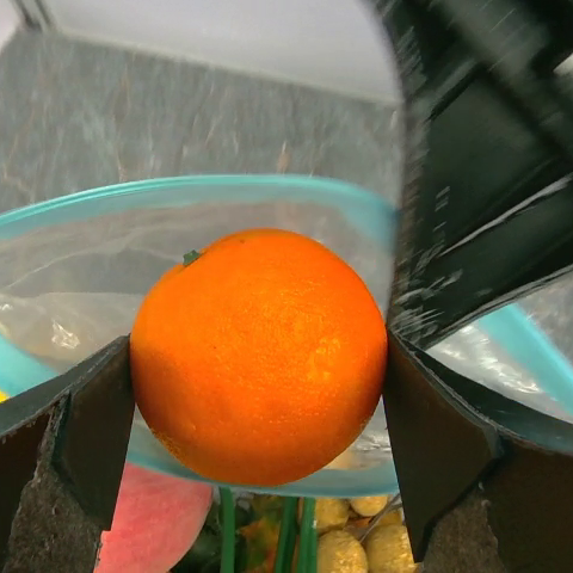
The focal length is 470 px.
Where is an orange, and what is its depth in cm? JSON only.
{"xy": [257, 339], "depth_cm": 11.4}
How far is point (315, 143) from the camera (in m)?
0.485
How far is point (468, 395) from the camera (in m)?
0.094
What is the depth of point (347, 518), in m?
0.231
